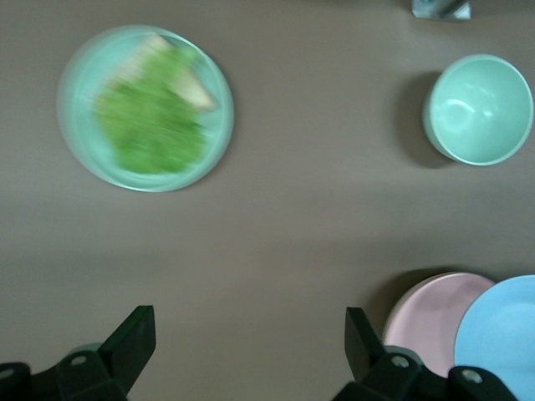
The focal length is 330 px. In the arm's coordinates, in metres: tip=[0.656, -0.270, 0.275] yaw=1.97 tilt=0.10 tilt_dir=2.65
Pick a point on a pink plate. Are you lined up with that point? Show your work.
Pink plate: at (424, 321)
Going straight down, the gripper lands at: (246, 246)
Error right in the image ≈ 0.238 m
Error up in the image ≈ -0.107 m
Image right, in the arm's axes = (cos(yaw), sin(yaw)) = (cos(1.97), sin(1.97)) = (-0.389, 0.921)
Image up, in the arm's axes = (-sin(yaw), cos(yaw)) = (-0.921, -0.389)
Move = error right · image right + error up · image up = 0.238 · (-0.389, 0.921) + (-0.107) · (-0.921, -0.389) = (0.006, 0.261) m
New position = tip + move = (0.656, -0.270) + (0.006, 0.261) = (0.662, -0.009) m
Distance to move = √(0.006² + 0.261²) = 0.261 m
Lined up (within 0.02 m)? 0.261 ≥ 0.02, so no
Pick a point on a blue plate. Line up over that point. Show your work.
Blue plate: at (95, 62)
Going straight down, the gripper lands at: (246, 246)
Error right in the image ≈ -0.180 m
Error up in the image ≈ 0.233 m
Image right, in the arm's axes = (cos(yaw), sin(yaw)) = (cos(1.97), sin(1.97)) = (-0.389, 0.921)
Image up, in the arm's axes = (-sin(yaw), cos(yaw)) = (-0.921, -0.389)
Move = error right · image right + error up · image up = -0.180 · (-0.389, 0.921) + 0.233 · (-0.921, -0.389) = (-0.145, -0.256) m
New position = tip + move = (0.656, -0.270) + (-0.145, -0.256) = (0.511, -0.526) m
Distance to move = √((-0.145)² + (-0.256)²) = 0.294 m
Already lined up (within 0.02 m)? 0.294 ≥ 0.02, so no
